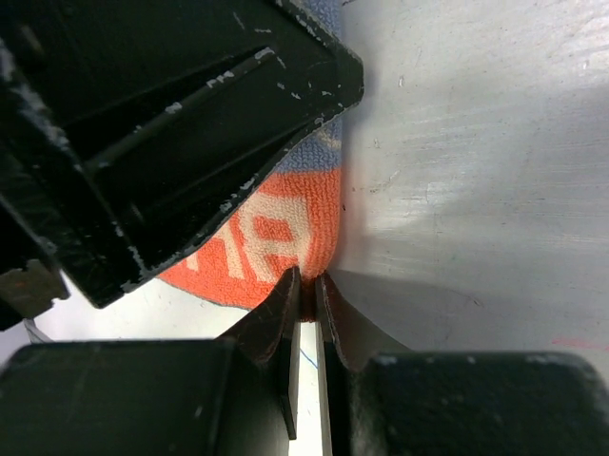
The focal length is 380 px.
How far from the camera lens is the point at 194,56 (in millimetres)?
73

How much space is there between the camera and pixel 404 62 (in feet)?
0.354

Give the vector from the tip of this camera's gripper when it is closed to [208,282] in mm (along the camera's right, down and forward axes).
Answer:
(-49, 6, 32)

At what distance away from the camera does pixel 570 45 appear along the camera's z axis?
0.083 m

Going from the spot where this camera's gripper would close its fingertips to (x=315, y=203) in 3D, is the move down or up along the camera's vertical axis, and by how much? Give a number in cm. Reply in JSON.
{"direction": "up", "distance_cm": 2.8}

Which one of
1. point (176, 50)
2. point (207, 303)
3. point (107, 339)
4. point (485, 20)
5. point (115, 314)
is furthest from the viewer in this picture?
point (107, 339)

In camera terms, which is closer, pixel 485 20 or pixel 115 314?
pixel 485 20

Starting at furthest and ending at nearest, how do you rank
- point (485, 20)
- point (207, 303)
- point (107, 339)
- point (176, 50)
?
1. point (107, 339)
2. point (207, 303)
3. point (485, 20)
4. point (176, 50)

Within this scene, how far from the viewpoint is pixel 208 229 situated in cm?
8.3

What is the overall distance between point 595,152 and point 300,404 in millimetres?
158

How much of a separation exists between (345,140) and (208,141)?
0.197 feet

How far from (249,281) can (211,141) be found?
9.0cm

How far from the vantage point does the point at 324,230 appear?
131 millimetres

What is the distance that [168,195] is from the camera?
7.8cm

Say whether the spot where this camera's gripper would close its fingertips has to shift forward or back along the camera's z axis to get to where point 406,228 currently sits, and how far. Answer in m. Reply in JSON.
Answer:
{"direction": "back", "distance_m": 0.028}

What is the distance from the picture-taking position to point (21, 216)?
6.2 centimetres

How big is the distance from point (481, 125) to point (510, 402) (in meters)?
0.085

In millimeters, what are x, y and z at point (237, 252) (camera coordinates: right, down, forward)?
(-32, 8, 159)

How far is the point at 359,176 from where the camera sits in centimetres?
12.8

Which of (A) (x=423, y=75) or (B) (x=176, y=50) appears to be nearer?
(B) (x=176, y=50)

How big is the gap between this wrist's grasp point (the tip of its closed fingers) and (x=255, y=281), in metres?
0.024

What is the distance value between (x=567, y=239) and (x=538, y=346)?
0.104ft

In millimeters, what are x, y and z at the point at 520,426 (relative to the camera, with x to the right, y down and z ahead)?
(17, 15, 30)

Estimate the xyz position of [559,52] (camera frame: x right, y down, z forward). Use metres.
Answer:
(0.056, -0.041, 0.084)

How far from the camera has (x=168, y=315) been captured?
25.9cm

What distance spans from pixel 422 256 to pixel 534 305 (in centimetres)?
3.4

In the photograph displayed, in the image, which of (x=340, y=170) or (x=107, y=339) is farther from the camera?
(x=107, y=339)
